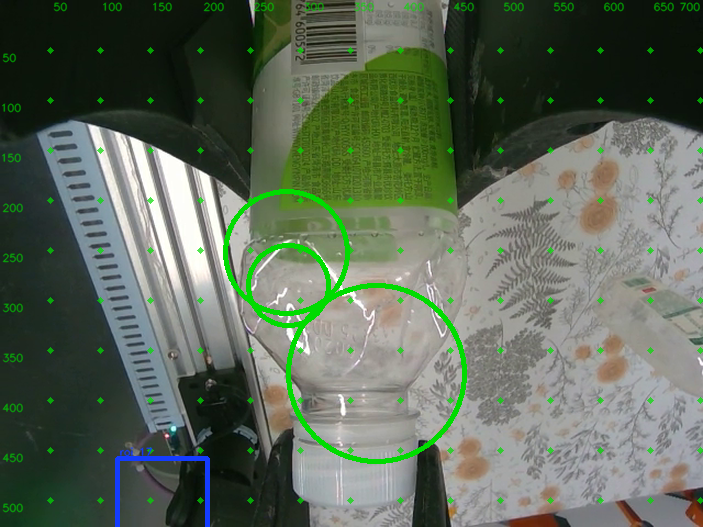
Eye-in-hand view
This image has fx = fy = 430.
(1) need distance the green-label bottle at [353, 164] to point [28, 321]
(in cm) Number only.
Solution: 45.8
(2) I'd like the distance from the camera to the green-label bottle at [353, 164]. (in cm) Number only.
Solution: 9.2
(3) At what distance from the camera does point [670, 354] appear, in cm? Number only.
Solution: 38.7
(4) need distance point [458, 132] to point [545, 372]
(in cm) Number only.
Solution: 48.8
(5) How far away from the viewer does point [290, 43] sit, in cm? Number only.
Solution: 9.8
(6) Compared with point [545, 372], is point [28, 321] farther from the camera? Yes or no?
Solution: No.
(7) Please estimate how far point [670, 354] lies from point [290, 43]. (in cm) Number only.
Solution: 43.8
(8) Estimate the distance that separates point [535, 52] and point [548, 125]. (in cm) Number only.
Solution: 1.3
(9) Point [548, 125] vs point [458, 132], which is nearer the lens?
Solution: point [548, 125]
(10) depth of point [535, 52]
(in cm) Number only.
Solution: 6.6
